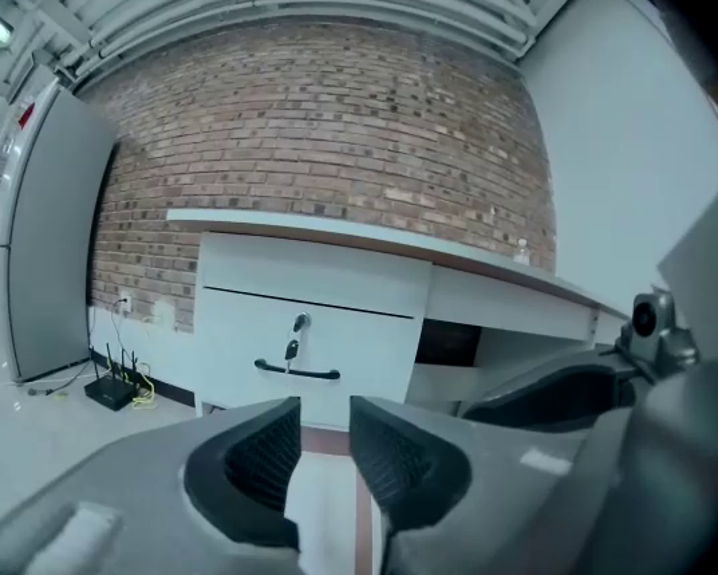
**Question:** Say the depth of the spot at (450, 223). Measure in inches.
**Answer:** around 34.0 in

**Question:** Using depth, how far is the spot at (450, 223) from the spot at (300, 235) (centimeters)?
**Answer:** around 82.6 cm

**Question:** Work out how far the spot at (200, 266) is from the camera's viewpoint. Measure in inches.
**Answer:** around 9.2 in

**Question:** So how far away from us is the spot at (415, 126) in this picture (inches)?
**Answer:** around 32.9 in

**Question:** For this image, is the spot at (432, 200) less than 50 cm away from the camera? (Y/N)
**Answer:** N

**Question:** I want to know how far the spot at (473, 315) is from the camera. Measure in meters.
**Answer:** around 0.305 m

